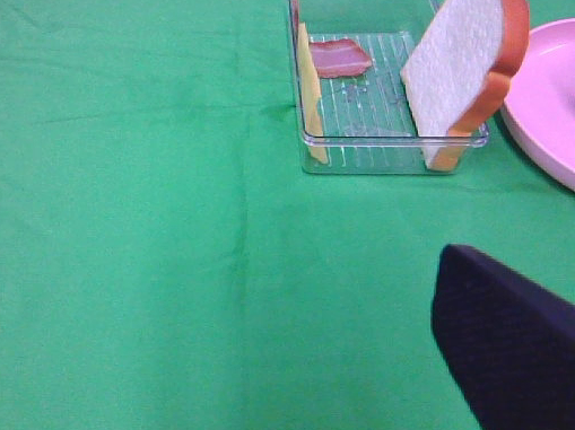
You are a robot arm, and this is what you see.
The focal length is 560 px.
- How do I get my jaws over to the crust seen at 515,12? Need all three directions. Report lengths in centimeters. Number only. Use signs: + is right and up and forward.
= [+19.7, +2.2, +25.9]
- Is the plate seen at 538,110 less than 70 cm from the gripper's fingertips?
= Yes
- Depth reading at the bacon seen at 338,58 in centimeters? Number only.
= 51.7
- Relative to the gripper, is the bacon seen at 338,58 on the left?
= No
